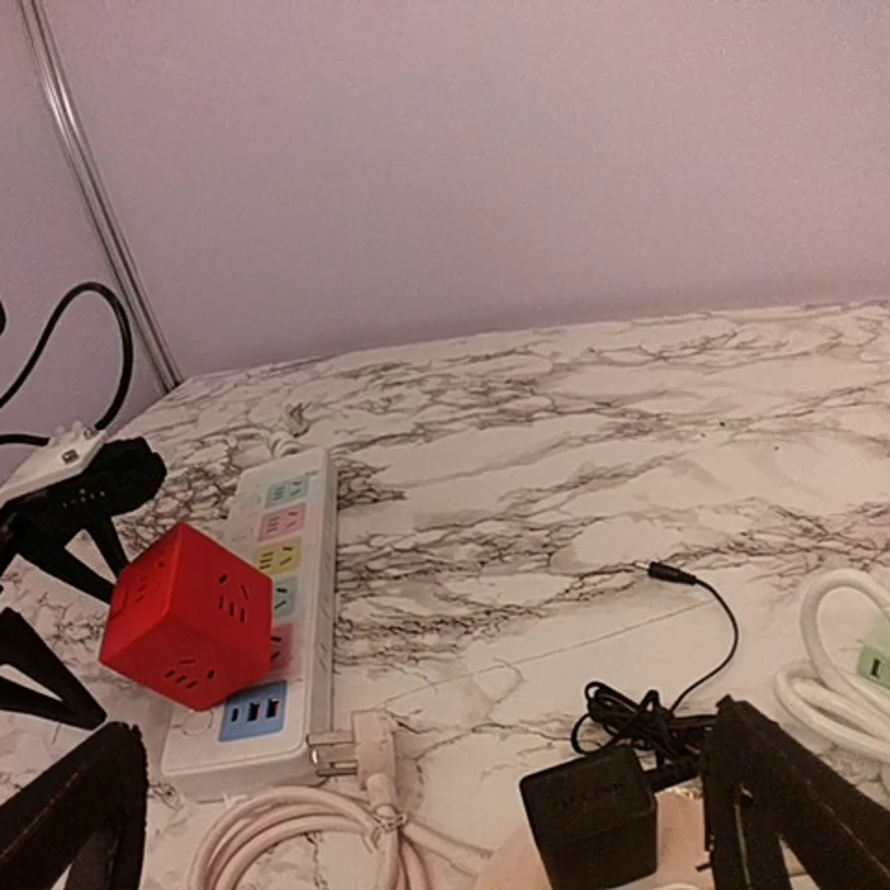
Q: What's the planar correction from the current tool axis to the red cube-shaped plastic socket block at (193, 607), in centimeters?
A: left 9.4 cm; down 9.0 cm
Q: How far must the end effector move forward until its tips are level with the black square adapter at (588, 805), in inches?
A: ~1.2 in
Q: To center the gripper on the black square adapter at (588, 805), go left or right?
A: right
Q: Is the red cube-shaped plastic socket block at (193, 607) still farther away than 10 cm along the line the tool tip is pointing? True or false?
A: true
